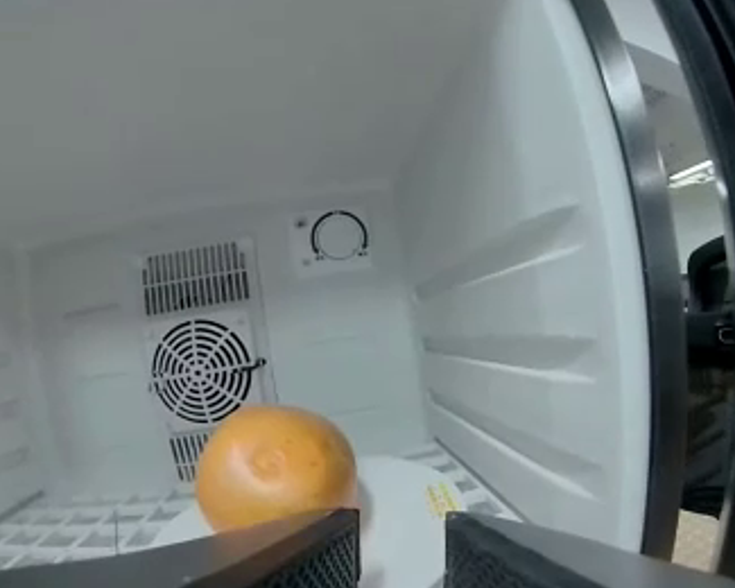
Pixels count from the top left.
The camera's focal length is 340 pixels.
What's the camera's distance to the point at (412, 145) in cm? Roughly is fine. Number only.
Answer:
22
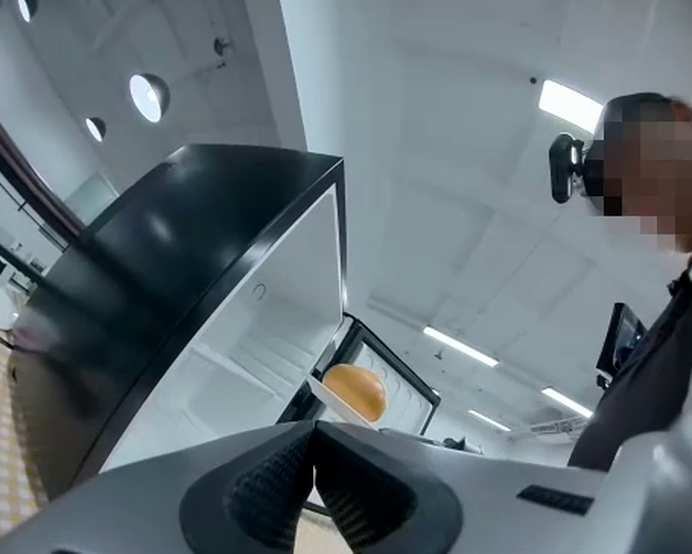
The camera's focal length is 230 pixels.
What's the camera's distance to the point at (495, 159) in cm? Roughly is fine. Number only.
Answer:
213
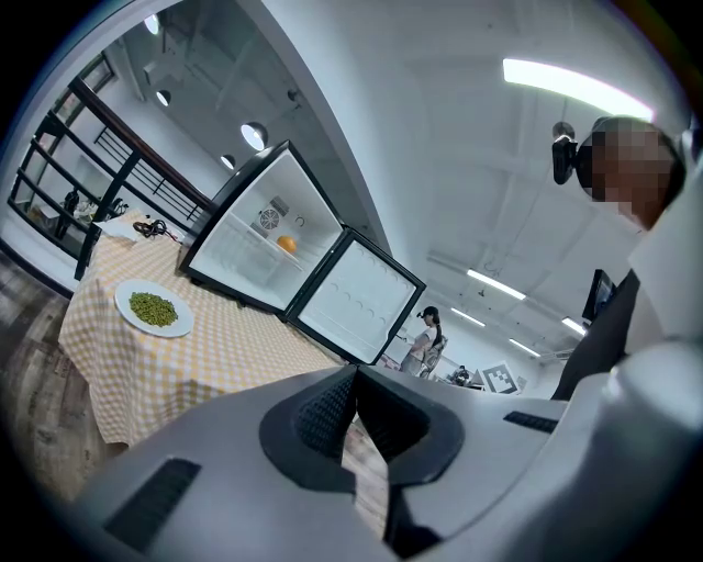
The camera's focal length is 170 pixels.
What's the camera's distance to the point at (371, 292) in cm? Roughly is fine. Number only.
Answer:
68
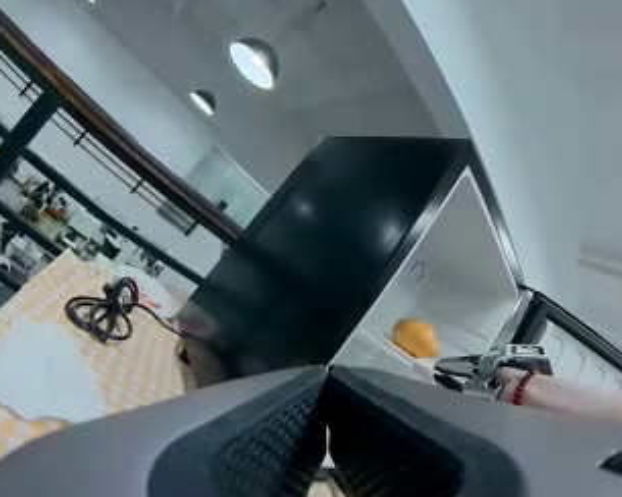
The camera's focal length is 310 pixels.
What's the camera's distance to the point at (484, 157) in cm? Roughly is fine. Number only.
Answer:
166
